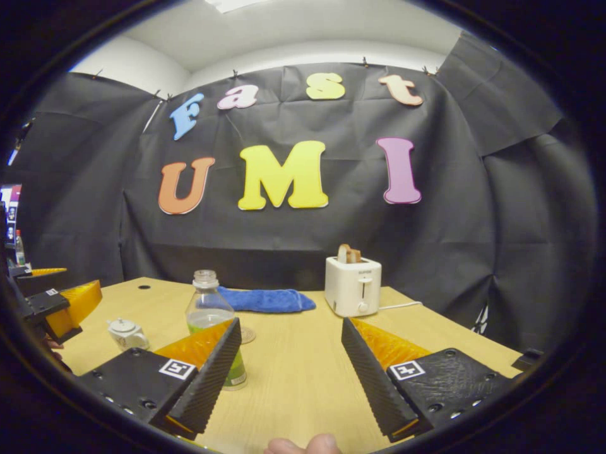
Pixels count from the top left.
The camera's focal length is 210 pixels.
Which of the surface at (422,331) or the surface at (301,195) is the shorter distance from the camera? Return JSON.
=> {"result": "surface at (422,331)"}
Of the surface at (325,106) and the surface at (146,133), is the latter farther from the camera? Return JSON.
=> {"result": true}
Please tell me the depth of the surface at (302,193) as seen from the camera. [inches] Return JSON.
=> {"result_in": 30.1}
Give me the difference in range between the surface at (343,236) and the surface at (408,320), the first being farther. [inches] Return JSON.
=> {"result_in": 11.5}
Distance, the surface at (302,193) to the surface at (422,331)? [inches] Return JSON.
=> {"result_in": 25.7}
